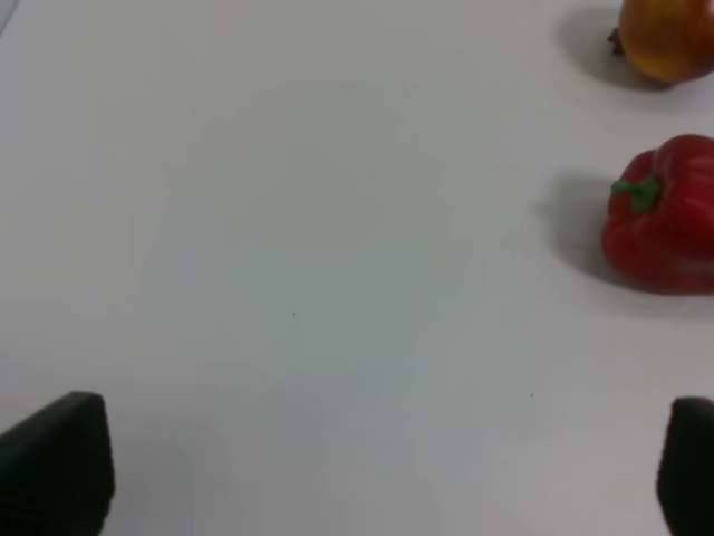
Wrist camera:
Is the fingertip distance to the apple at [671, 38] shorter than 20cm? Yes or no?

No.

